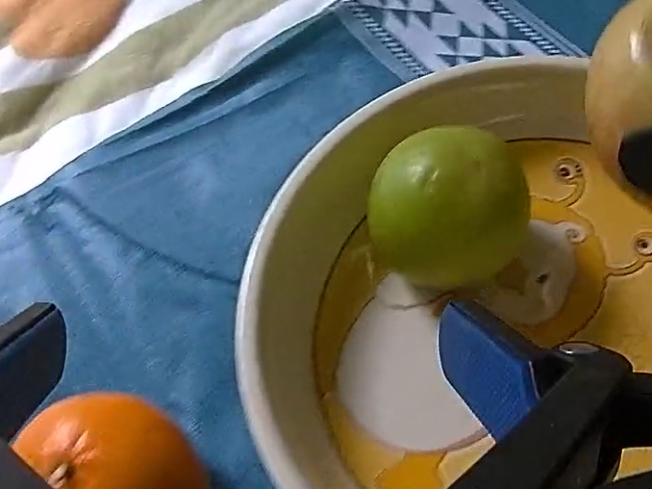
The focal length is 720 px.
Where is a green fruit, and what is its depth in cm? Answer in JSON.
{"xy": [448, 206], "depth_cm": 21.0}
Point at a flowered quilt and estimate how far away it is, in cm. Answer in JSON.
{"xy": [5, 6], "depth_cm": 73.6}
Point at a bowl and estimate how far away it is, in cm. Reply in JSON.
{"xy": [517, 97], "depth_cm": 26.0}
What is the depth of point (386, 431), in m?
0.21
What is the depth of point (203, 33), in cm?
66.4
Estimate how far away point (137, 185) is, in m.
0.30
